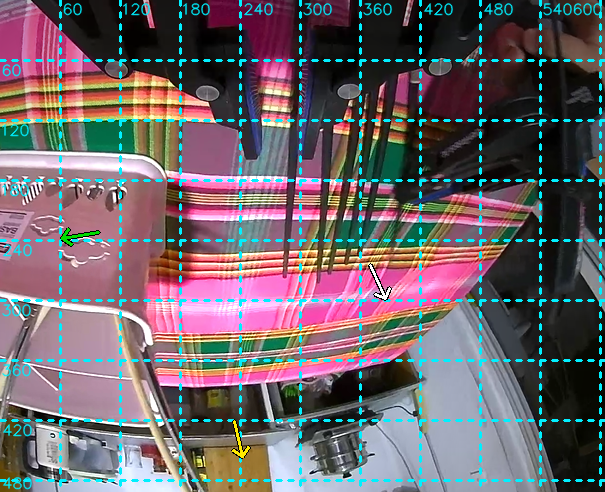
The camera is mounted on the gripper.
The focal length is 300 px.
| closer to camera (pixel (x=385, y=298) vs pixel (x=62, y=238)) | pixel (x=62, y=238) |
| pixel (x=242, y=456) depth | 119.0 cm |
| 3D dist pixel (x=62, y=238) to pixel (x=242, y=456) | 152.1 cm |
